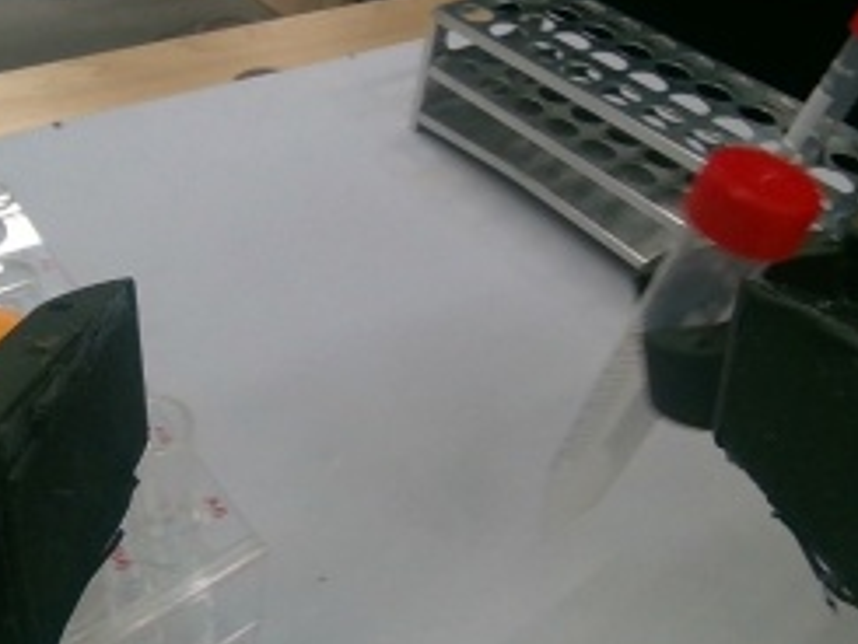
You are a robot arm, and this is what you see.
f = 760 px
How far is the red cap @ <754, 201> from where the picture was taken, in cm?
12.8 centimetres
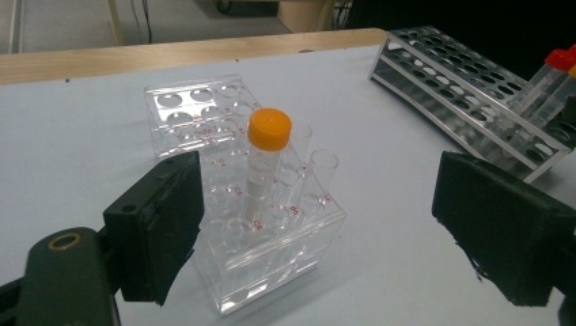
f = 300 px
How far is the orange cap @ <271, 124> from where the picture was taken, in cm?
14.1 centimetres
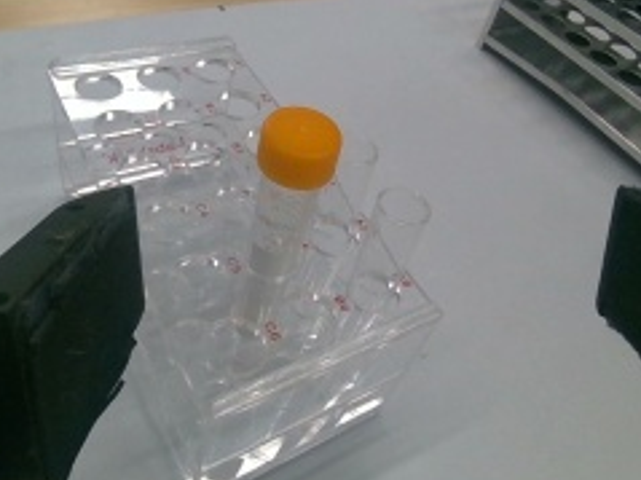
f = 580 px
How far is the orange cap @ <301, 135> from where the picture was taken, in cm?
14.5 centimetres
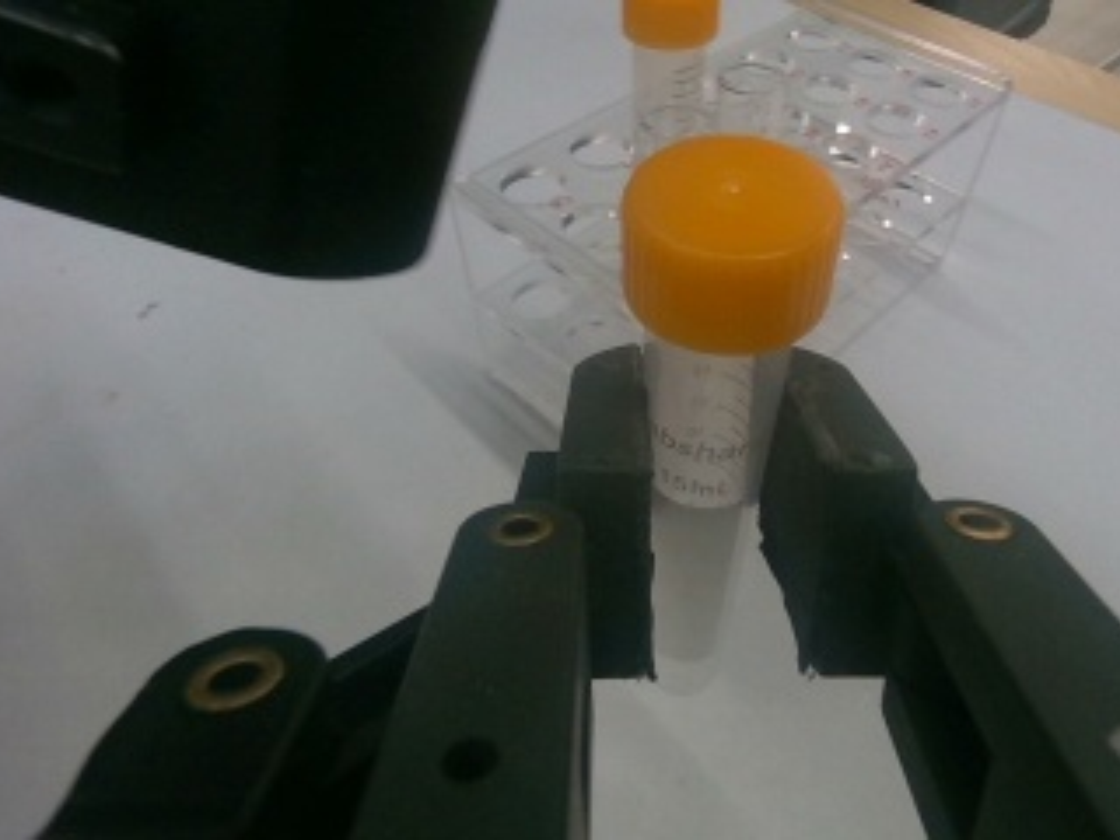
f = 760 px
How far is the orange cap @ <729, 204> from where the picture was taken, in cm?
6.1 centimetres
